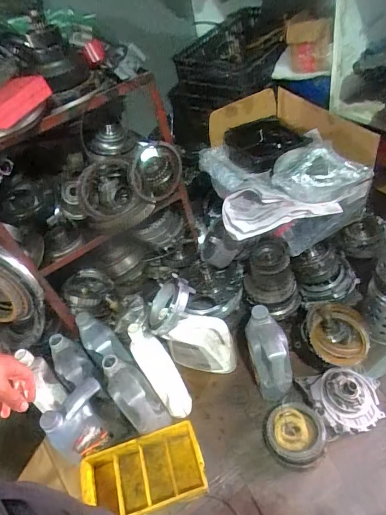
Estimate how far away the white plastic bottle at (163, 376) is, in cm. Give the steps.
Edges: (130, 324), (188, 415)
Physical span ≈ 35.2 cm
Apparent span = sqrt((188 - 130)^2 + (415 - 324)^2) = 108 px
Focal length ≈ 380 px
Depth = focal length * physical span / apparent span = 380 * 35.2 / 108 = 123.9 cm
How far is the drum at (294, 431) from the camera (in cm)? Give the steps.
Edges: (296, 402), (296, 468)
Physical span ≈ 20.6 cm
Apparent span = 468 - 402 = 66 px
Depth = focal length * physical span / apparent span = 380 * 20.6 / 66 = 118.6 cm
